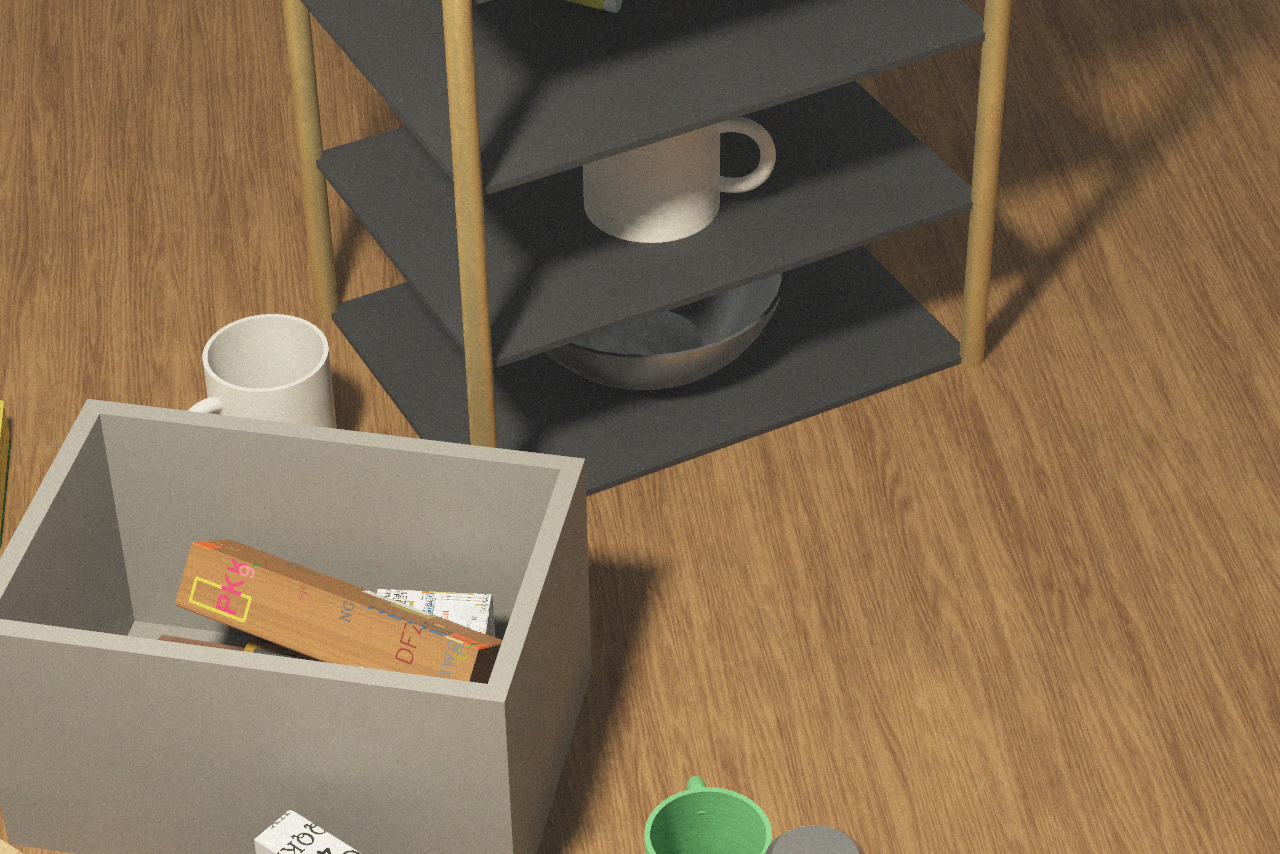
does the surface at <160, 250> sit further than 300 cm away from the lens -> nope
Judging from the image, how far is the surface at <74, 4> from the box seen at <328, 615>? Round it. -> 89 cm
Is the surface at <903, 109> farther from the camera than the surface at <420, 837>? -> yep
